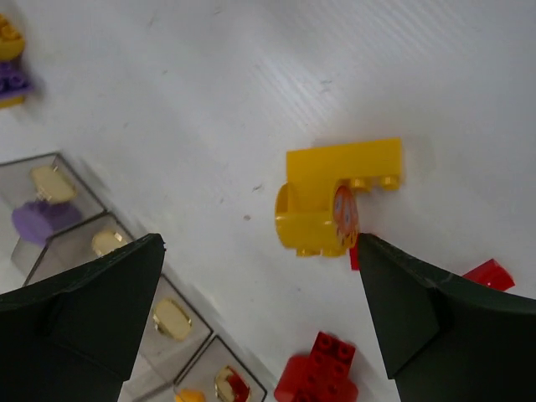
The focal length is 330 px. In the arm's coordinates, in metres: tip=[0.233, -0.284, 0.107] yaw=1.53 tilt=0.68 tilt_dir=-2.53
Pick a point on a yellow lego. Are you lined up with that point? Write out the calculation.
Yellow lego: pixel (316, 221)
Where the gripper would land if lowered straight down: (283, 218)
Offset right in the picture: about 0.018 m
Offset up in the picture: about 0.002 m
Picture right, in the arm's axes = (cos(yaw), sin(yaw)) = (cos(1.53), sin(1.53)) = (0.041, 0.999)
Picture up, in the arm's axes = (-sin(yaw), cos(yaw)) = (-0.999, 0.041)
Move = offset right * picture right + offset up * picture up = 0.018 * (0.041, 0.999) + 0.002 * (-0.999, 0.041) = (-0.001, 0.018) m
Target = tip + move = (0.233, -0.284) + (-0.001, 0.018) = (0.232, -0.266) m
Length of the move = sqrt((-0.001)^2 + 0.018^2) = 0.018 m
Lined up (within 0.02 m)? 0.018 < 0.02, so yes
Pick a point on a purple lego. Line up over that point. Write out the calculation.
Purple lego: pixel (38, 219)
Where the gripper would land if lowered straight down: (283, 218)
Offset right in the picture: about -0.269 m
Offset up in the picture: about -0.055 m
Picture right, in the arm's axes = (cos(yaw), sin(yaw)) = (cos(1.53), sin(1.53)) = (0.041, 0.999)
Picture up, in the arm's axes = (-sin(yaw), cos(yaw)) = (-0.999, 0.041)
Move = offset right * picture right + offset up * picture up = -0.269 * (0.041, 0.999) + (-0.055) * (-0.999, 0.041) = (0.044, -0.271) m
Target = tip + move = (0.233, -0.284) + (0.044, -0.271) = (0.277, -0.555) m
Length of the move = sqrt(0.044^2 + (-0.271)^2) = 0.275 m
Lined up already (within 0.02 m)? 0.275 >= 0.02, so no
